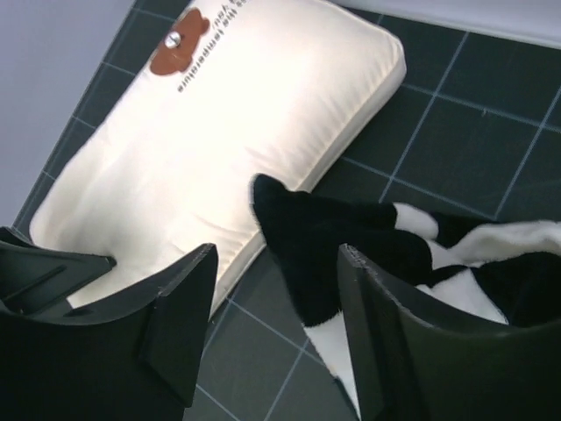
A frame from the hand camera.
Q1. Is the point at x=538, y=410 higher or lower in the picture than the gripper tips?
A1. Lower.

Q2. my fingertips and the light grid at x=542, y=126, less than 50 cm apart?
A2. Yes.

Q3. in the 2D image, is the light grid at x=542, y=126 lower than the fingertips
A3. No.

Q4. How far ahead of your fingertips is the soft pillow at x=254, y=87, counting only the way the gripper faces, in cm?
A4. 24.8 cm.

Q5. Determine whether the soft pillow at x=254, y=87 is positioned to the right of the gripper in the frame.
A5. No.

